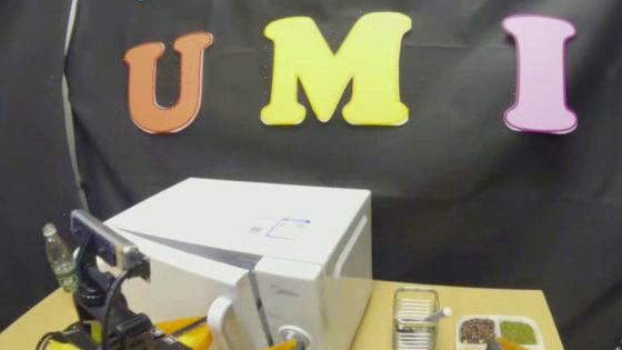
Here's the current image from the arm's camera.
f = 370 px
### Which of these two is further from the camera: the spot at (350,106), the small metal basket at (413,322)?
The spot at (350,106), I'd say.

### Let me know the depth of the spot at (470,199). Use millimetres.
Approximately 717 mm.

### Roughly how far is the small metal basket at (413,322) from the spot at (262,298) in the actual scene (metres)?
They're about 0.240 m apart.

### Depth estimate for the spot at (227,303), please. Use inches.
It's roughly 15.1 in from the lens.

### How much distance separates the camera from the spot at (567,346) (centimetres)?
I'd estimate 69.1 cm.

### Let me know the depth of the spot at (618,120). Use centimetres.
Estimated at 54.5 cm.

